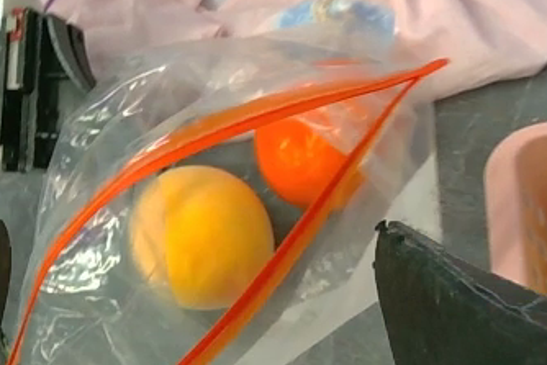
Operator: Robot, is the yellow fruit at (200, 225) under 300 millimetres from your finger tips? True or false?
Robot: true
